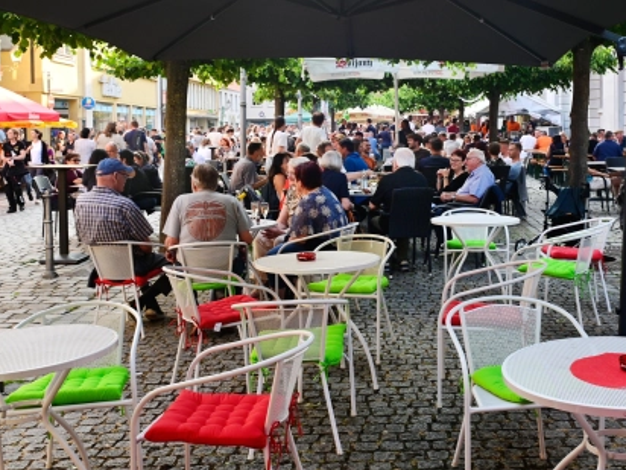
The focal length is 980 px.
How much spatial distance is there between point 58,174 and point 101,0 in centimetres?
689

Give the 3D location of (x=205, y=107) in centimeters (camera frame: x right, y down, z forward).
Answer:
(-817, -983, 7662)

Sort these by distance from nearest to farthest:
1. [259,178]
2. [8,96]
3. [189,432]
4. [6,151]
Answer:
[189,432]
[259,178]
[8,96]
[6,151]

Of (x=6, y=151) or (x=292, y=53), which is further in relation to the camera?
(x=6, y=151)

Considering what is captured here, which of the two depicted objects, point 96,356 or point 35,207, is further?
point 35,207

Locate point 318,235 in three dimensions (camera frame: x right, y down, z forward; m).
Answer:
(0.04, 0.00, 7.04)

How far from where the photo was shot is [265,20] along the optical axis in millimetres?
7137

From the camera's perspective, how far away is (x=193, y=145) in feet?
83.5

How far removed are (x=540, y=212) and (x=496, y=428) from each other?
1296 centimetres

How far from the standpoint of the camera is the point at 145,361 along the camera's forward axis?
7.01m

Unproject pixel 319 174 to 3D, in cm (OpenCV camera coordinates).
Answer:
(6, -46, 745)

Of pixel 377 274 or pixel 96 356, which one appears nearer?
pixel 96 356

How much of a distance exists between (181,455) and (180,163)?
6.15m

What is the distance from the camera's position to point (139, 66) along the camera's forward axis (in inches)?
590

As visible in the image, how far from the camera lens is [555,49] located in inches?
268

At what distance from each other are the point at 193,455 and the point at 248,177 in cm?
810

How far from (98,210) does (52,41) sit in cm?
290

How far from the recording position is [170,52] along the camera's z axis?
7.65 m

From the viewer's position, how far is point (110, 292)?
8.87 m

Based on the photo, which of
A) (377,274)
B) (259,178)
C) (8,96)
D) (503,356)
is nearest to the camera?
(503,356)

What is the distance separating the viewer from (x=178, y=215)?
757 cm

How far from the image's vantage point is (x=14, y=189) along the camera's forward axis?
70.1ft

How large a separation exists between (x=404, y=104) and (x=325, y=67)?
3320 centimetres
